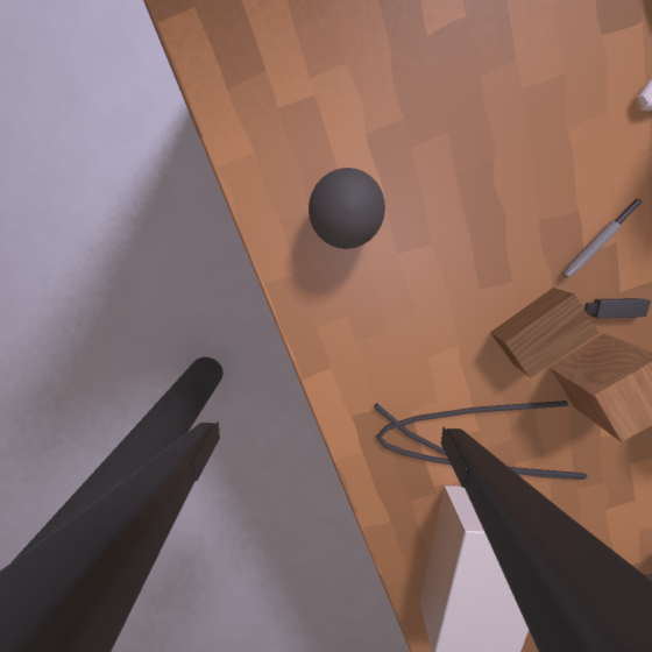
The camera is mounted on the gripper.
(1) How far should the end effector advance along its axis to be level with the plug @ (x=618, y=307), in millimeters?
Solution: The remaining forward travel before the fingers are even with the plug @ (x=618, y=307) is 108 mm.
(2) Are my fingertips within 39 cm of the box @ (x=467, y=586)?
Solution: yes
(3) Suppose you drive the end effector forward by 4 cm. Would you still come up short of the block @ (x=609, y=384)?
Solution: yes
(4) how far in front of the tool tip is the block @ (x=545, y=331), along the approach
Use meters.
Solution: The forward offset of the block @ (x=545, y=331) from the gripper's fingertips along the gripper's pointing direction is 0.093 m.
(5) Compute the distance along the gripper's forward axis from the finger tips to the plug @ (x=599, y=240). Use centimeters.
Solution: The approach-axis offset between the TCP and the plug @ (x=599, y=240) is 10.7 cm.
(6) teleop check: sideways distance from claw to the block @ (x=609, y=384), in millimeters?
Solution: Measured left/right from the fingertips, the block @ (x=609, y=384) sits 168 mm right.
